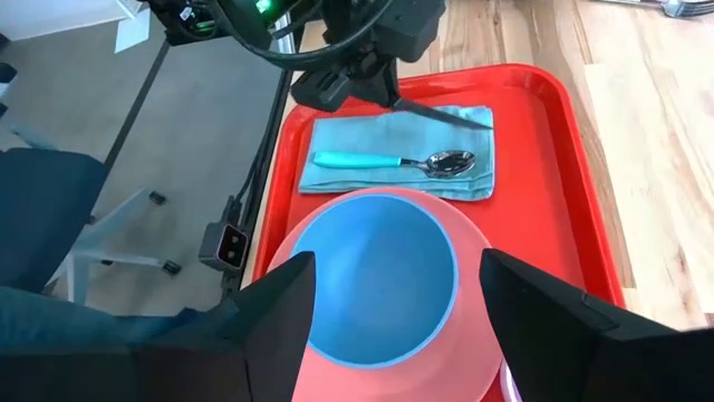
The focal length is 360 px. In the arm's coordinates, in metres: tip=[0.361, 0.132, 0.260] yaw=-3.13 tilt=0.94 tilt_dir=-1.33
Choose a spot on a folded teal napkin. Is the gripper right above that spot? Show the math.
Folded teal napkin: pixel (403, 156)
Where the gripper would land: (459, 367)
Offset right in the image ≈ -0.036 m
Offset up in the image ≈ 0.233 m
Image right, in the arm's axes = (cos(yaw), sin(yaw)) = (cos(-3.13), sin(-3.13)) = (-1.000, -0.012)
Image up, in the arm's axes = (-sin(yaw), cos(yaw)) = (0.012, -1.000)
Move = offset right · image right + offset up · image up = -0.036 · (-1.000, -0.012) + 0.233 · (0.012, -1.000) = (0.039, -0.233) m
New position = tip + move = (0.361, 0.132) + (0.039, -0.233) = (0.400, -0.101) m
Length of the move = √(0.039² + (-0.233)²) = 0.236 m
Lined up (within 0.02 m)? 0.236 ≥ 0.02, so no
